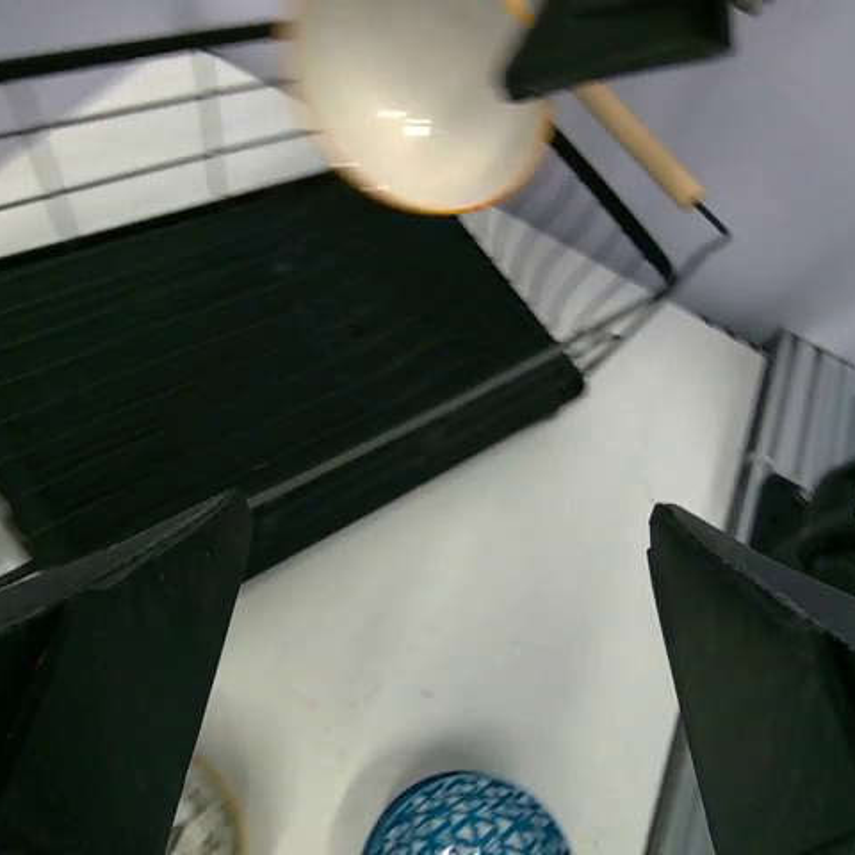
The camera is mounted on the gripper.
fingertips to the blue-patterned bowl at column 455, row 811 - 325 millimeters
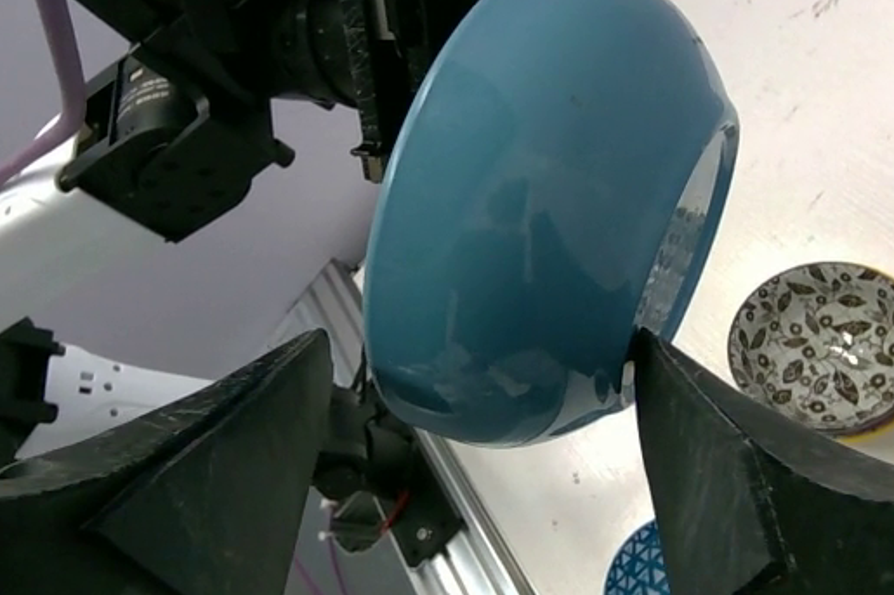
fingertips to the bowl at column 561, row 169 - 50 millimeters
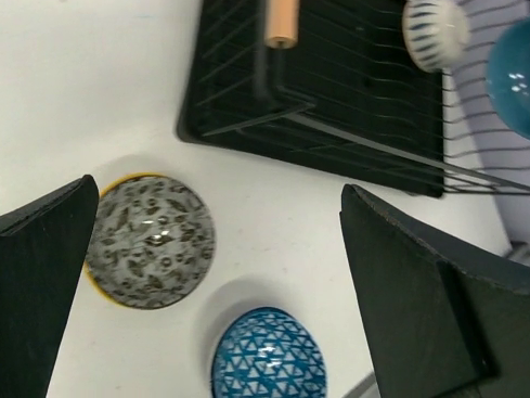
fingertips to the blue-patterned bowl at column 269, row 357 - 346 millimeters
